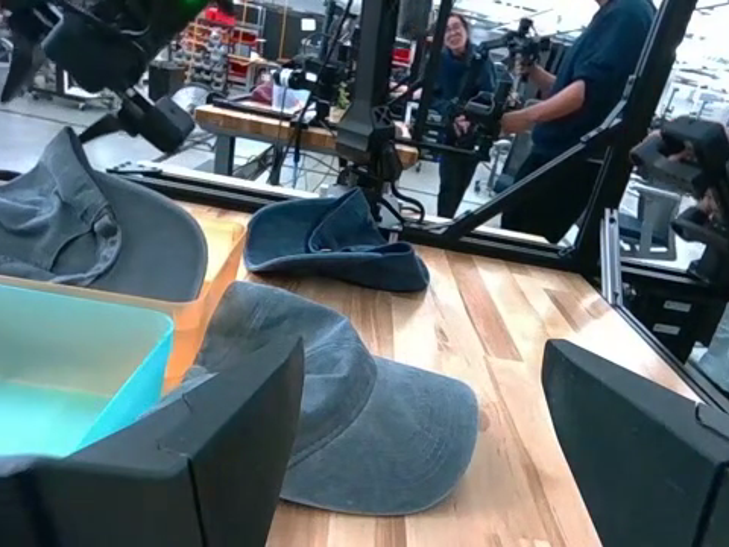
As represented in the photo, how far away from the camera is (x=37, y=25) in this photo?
0.415m

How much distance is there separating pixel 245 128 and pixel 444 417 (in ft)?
5.642

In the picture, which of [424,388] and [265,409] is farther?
[424,388]

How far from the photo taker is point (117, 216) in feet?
1.498

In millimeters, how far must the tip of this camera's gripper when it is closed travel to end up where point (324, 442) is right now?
202

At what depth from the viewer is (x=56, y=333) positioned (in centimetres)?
32.1

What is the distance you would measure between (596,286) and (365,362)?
56.1cm

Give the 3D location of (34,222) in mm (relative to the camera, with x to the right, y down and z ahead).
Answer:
(-285, -44, 437)

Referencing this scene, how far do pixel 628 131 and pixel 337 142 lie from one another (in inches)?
16.70

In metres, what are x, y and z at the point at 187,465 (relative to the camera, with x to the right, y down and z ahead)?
(-0.020, 0.022, 0.056)

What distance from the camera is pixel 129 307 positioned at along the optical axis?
316mm

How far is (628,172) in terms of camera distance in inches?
28.50

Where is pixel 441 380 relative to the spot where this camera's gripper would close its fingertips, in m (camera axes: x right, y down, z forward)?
(0.040, 0.058, 0.245)

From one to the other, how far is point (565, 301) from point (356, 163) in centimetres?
35.9

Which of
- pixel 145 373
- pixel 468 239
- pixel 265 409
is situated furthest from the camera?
pixel 468 239

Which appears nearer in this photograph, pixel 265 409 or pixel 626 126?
pixel 265 409

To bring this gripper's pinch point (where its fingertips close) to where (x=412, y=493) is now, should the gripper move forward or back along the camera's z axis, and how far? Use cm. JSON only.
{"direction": "forward", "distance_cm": 18.8}

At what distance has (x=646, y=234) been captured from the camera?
9.048 feet

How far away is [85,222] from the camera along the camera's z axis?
17.86 inches

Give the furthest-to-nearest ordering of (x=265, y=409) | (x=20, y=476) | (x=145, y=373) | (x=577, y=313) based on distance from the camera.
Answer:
(x=577, y=313) → (x=145, y=373) → (x=265, y=409) → (x=20, y=476)

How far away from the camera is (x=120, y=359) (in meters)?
0.327

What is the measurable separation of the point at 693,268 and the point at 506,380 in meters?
0.613

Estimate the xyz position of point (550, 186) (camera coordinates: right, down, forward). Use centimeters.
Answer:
(30.7, -14.4, 79.5)

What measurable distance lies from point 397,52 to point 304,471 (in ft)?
2.087

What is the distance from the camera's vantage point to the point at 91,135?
46.5 centimetres

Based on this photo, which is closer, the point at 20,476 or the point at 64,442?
the point at 20,476

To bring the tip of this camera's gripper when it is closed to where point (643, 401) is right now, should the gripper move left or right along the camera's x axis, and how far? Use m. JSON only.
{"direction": "right", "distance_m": 0.028}
